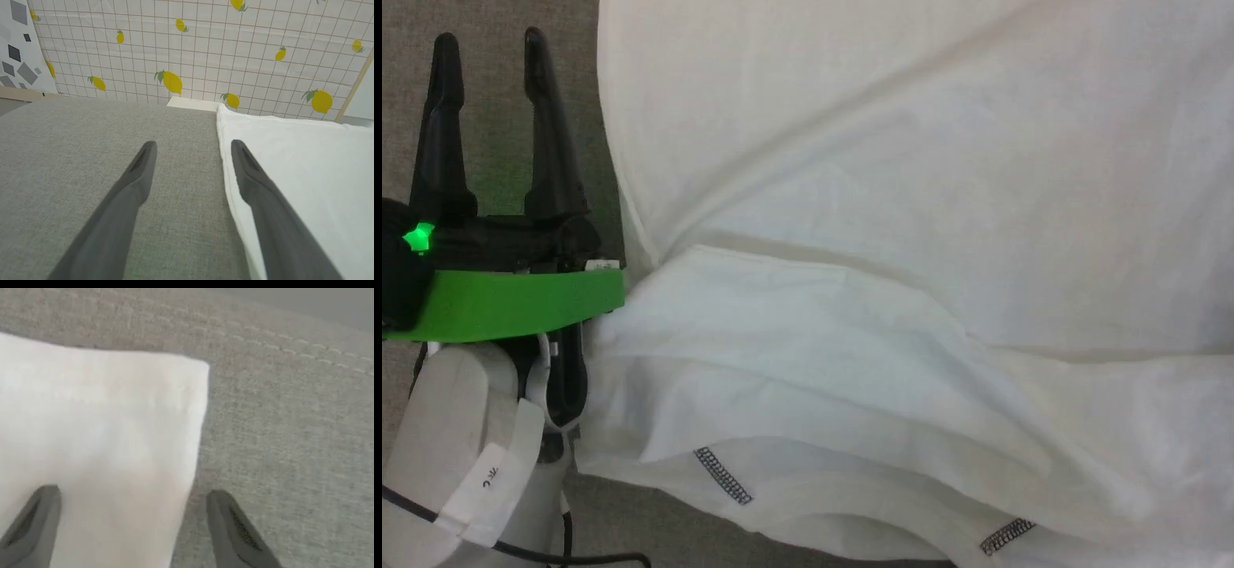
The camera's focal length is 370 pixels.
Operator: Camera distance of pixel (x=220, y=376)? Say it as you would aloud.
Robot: thirteen centimetres
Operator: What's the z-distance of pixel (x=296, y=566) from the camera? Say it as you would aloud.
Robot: twelve centimetres
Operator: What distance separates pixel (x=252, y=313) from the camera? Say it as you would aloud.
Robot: thirteen centimetres
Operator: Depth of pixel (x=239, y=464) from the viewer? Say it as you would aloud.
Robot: twelve centimetres
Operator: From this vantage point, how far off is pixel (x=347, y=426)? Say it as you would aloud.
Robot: thirteen centimetres
